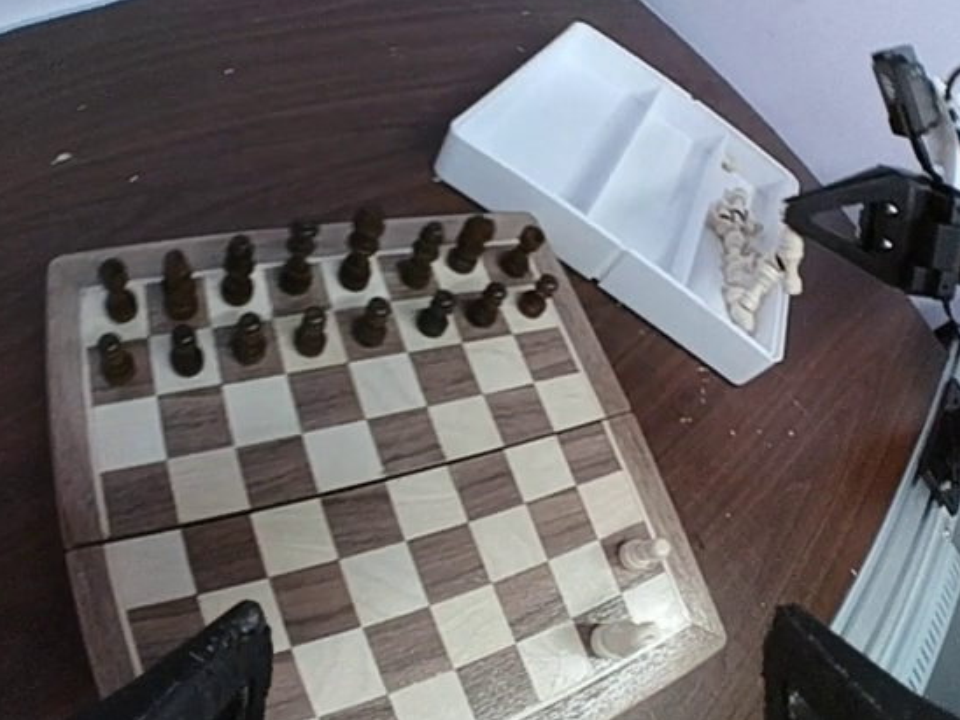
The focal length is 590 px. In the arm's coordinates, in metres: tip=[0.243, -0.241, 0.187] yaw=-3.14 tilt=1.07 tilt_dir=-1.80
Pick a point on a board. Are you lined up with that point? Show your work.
Board: at (628, 594)
Where the gripper would land if lowered vertically: (377, 665)
Gap right in the picture ~ 0.120 m
Gap up in the picture ~ 0.040 m
Picture right, in the arm's axes = (cos(yaw), sin(yaw)) = (cos(-3.14), sin(-3.14)) = (-1.000, -0.002)
Picture up, in the arm's axes = (-sin(yaw), cos(yaw)) = (0.002, -1.000)
Move = gap right * picture right + gap up * picture up = 0.120 * (-1.000, -0.002) + 0.040 * (0.002, -1.000) = (-0.120, -0.040) m
Goal = tip + move = (0.243, -0.241) + (-0.120, -0.040) = (0.123, -0.281) m
Length of the move = sqrt((-0.120)**2 + (-0.040)**2) = 0.126 m
Lined up (within 0.02 m)? 0.126 >= 0.02, so no
